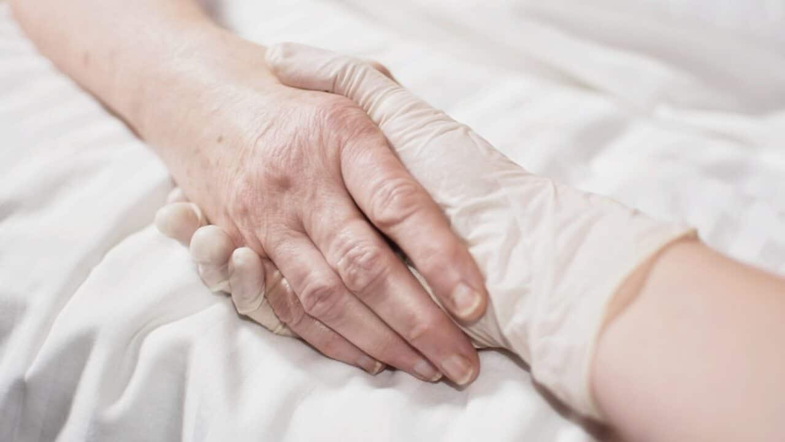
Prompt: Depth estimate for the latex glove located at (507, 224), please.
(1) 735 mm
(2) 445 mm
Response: 2

